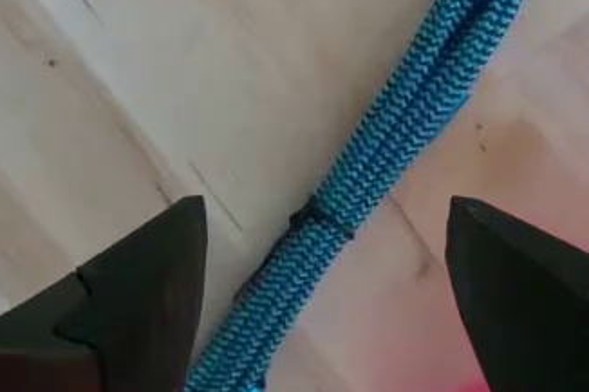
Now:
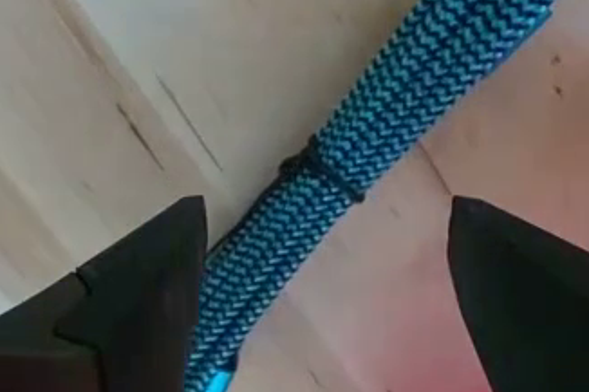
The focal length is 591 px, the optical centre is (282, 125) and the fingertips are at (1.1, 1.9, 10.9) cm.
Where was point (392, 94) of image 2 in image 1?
[369, 157]
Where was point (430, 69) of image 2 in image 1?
[393, 137]
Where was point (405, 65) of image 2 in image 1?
[375, 136]
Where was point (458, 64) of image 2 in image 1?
[411, 132]
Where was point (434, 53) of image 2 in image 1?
[394, 126]
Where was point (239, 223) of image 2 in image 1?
[259, 268]
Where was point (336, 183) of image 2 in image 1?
[334, 225]
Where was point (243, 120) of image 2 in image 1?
[256, 189]
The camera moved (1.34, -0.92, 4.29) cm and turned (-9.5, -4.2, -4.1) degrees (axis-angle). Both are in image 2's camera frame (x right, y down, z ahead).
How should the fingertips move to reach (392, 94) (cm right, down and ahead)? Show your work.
Same point in image 1: (369, 157)
Lens distortion: small
Corrected for the turn = (369, 157) rotated by (9.5, 4.2, 4.1) degrees = (415, 66)
Shift in y = 66 - 94 = -28 px
Pixels from centre = 66 - 125 = -59 px
Depth = (focal length * move down - pixels from centre * move ahead) / shift = (591 * (-0.92) - (-59) * 4.29) / (-28) = (-543.72 - (-253.11)) / (-28) = -290.61 / (-28) = 10.4 cm
Right of the camera = (x - centre x) * depth / focal length = (392 - 282) * 10.4 / 591 = 1.9 cm
Down from the camera = (y - centre y) * depth / focal length = (94 - 125) * 10.4 / 591 = -0.5 cm
From the fingertips = (right, down, depth) - fingertips = (1.9, -0.5, 10.4) - (1.1, 1.9, 10.9) = (0.8, -2.4, -0.5) cm
Would the fingertips close on that exact spot? no
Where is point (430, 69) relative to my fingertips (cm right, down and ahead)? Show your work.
Same point in image 1: (393, 137)
Lens distortion: small
Corrected for the turn = (393, 137) rotated by (9.5, 4.2, 4.1) degrees = (442, 48)
Shift in y = 48 - 69 = -21 px
Pixels from centre = 48 - 125 = -77 px
Depth = (focal length * move down - pixels from centre * move ahead) / shift = (591 * (-0.92) - (-77) * 4.29) / (-21) = (-543.72 - (-330.33)) / (-21) = -213.39 / (-21) = 10.2 cm
Right of the camera = (x - centre x) * depth / focal length = (430 - 282) * 10.2 / 591 = 2.6 cm
Down from the camera = (y - centre y) * depth / focal length = (69 - 125) * 10.2 / 591 = -1.0 cm
From the fingertips = (right, down, depth) - fingertips = (2.6, -1.0, 10.2) - (1.1, 1.9, 10.9) = (1.5, -2.9, -0.7) cm
Would the fingertips close on that exact spot? no
